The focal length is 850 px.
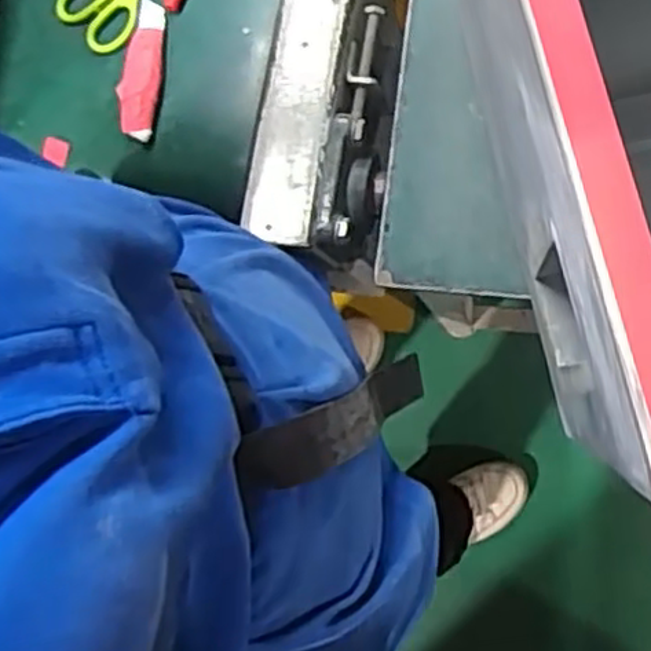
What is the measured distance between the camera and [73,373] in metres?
0.263

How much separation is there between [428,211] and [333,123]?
88 mm

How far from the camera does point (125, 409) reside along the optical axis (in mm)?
271

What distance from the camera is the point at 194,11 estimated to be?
598 mm

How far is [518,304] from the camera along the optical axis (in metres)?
1.143

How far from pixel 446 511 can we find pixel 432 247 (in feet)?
2.280

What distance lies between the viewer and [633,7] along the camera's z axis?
570 millimetres

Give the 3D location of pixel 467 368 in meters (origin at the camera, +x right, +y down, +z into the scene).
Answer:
(0.215, 0.060, 1.284)

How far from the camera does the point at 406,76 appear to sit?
57.9 centimetres

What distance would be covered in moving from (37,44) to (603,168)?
49.2cm

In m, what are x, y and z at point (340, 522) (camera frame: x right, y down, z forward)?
(0.012, 0.096, 0.467)

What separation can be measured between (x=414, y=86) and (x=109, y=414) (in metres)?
0.384

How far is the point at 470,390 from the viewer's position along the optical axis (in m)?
1.305

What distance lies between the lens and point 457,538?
1.172m

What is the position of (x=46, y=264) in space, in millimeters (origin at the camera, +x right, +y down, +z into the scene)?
(-78, -20, 267)

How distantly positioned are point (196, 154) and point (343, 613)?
1.025ft

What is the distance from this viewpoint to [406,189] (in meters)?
0.577
